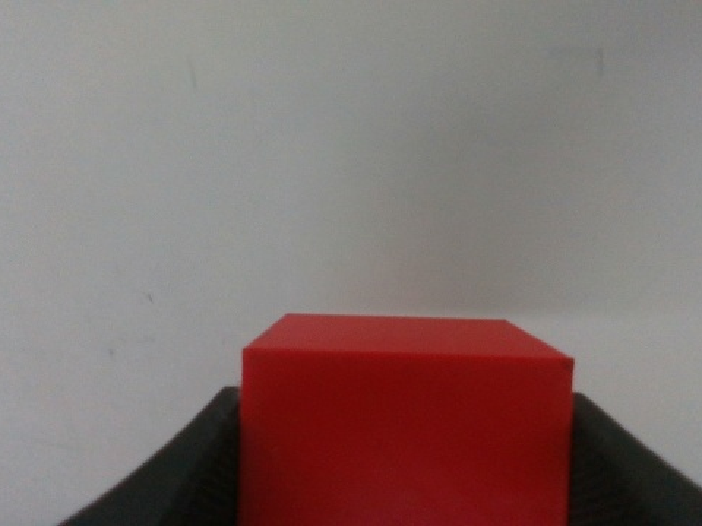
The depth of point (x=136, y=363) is 0.202 m.
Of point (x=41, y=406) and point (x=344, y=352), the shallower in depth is point (x=344, y=352).
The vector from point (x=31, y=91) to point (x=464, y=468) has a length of 0.168 m.
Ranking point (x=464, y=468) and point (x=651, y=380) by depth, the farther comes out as point (x=651, y=380).
